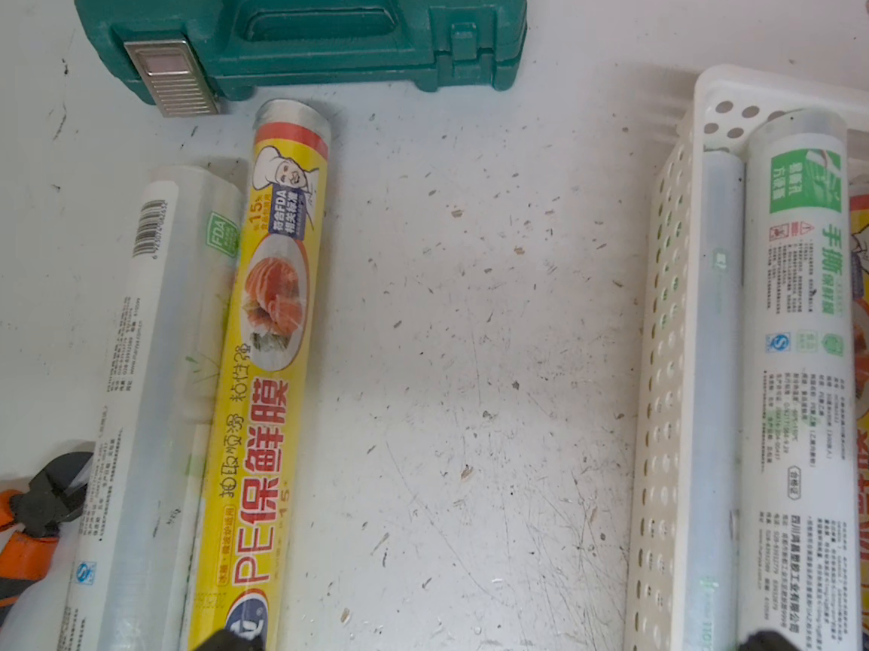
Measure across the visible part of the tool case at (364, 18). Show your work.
True size ≈ 23.4 cm
Opposite edges: (80, 18), (525, 18)
Size in pixels = 525 − 80 = 445 px
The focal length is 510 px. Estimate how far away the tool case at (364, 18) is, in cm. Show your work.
Depth = focal length × true size / size in pixels = 510 × 23.4 / 445 = 26.8 cm
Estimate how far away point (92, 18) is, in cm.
26.0
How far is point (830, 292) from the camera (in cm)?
23.8
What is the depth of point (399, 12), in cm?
28.4
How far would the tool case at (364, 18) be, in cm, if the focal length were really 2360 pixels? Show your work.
Depth = focal length × true size / size in pixels = 2360 × 23.4 / 445 = 124.1 cm
